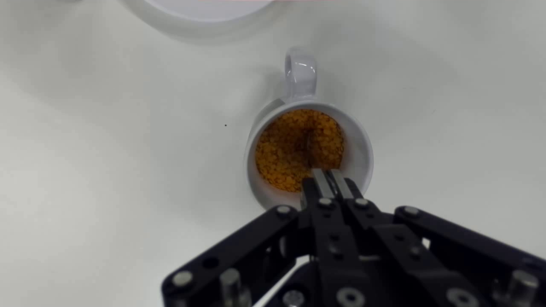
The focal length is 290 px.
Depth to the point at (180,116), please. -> 28.7 centimeters
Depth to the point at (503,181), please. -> 30.9 centimeters
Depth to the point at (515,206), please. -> 31.6 centimeters
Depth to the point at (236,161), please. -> 30.0 centimeters
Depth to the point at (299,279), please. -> 8.7 centimeters
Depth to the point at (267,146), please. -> 24.2 centimeters
